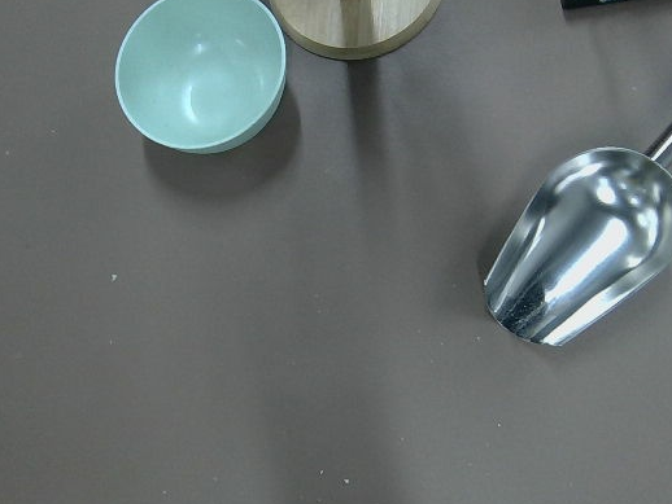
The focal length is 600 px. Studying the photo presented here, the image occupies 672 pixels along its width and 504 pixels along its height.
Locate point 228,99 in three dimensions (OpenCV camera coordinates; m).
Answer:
(-0.089, -0.127, 0.498)

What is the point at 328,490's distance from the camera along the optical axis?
0.440m

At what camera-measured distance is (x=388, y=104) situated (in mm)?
487

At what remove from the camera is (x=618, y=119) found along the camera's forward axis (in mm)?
460

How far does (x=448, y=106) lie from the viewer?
0.480 metres

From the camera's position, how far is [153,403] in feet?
1.542

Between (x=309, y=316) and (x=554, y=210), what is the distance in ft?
0.643

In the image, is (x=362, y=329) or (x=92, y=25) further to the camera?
(x=92, y=25)

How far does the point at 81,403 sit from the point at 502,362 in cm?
33.2

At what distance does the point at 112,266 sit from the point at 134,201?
0.057 m

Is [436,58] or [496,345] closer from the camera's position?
[496,345]

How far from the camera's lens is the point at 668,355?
425 millimetres

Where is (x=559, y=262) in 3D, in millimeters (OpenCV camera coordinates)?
(157, 7, 423)

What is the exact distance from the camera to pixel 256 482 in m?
0.448

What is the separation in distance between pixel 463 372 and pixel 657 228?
166mm

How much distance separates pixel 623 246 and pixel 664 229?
0.028 m

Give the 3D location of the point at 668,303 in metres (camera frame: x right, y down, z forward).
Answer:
(0.238, 0.037, 0.431)

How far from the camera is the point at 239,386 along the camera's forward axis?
46.3 centimetres

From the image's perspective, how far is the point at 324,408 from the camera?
0.451m

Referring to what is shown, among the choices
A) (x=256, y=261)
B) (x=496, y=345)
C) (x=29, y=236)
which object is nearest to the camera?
(x=496, y=345)

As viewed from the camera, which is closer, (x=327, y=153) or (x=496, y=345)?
(x=496, y=345)

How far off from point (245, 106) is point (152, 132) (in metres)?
0.080

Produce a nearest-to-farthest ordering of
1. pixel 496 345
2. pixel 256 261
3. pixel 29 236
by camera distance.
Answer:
pixel 496 345 → pixel 256 261 → pixel 29 236
